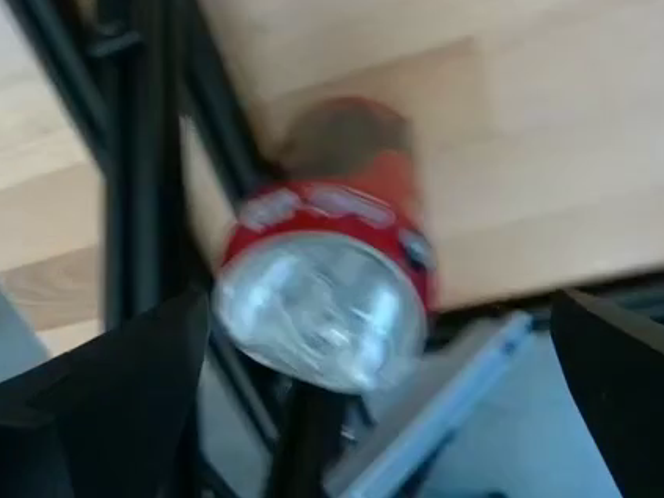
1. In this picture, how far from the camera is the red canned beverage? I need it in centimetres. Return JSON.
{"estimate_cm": 13.9}
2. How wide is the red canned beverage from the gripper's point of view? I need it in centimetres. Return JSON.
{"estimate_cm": 5.7}
